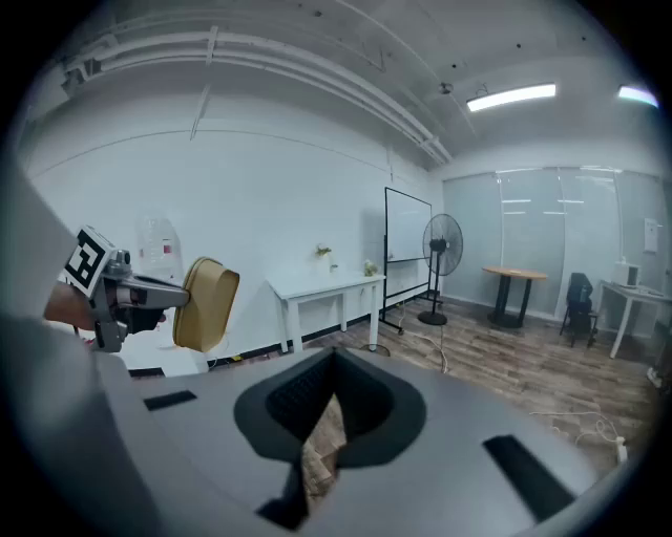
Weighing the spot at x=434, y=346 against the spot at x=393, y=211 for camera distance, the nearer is the spot at x=434, y=346.
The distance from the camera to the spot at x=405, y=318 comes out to 7.0 feet.
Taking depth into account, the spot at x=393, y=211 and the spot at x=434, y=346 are 5.3 feet apart.
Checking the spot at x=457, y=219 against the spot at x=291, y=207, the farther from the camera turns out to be the spot at x=457, y=219.
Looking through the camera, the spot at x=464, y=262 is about 8.4 feet away.
